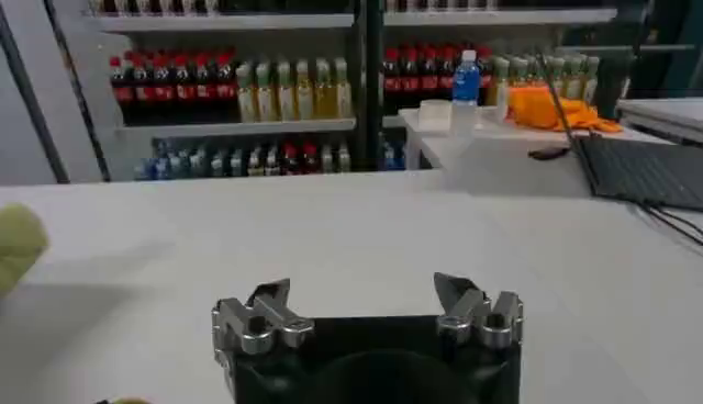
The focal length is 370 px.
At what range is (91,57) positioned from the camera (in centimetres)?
122.2

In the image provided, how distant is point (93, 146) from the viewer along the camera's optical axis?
1.24 meters

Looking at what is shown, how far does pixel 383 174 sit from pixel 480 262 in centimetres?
31.2

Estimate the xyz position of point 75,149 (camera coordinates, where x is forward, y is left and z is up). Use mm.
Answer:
(1908, 1489, 313)

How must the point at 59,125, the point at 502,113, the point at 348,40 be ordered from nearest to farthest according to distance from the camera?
the point at 502,113 < the point at 348,40 < the point at 59,125

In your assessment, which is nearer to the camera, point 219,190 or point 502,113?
point 219,190

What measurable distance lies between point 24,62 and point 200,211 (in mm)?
1904

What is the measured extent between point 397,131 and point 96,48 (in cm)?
112.0

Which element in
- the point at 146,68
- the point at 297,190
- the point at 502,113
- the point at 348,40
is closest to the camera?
the point at 297,190

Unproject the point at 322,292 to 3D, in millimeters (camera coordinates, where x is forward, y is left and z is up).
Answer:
(398, 37, -91)

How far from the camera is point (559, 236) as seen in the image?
496mm

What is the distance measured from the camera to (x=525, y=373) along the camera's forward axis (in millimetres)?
302

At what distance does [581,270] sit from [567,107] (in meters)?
0.73

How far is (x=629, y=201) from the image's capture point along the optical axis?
58.8 cm

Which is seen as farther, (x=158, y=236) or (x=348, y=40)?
(x=348, y=40)

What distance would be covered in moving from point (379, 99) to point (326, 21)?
0.32 metres

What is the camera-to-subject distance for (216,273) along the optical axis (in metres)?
0.43

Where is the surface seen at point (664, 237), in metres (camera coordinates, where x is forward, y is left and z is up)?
(0.490, -0.420, -0.039)

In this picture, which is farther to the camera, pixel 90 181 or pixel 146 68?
pixel 90 181

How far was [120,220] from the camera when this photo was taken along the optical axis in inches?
21.90

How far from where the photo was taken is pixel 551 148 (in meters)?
0.82

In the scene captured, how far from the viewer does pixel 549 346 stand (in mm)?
326

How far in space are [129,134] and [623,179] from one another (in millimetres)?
1498
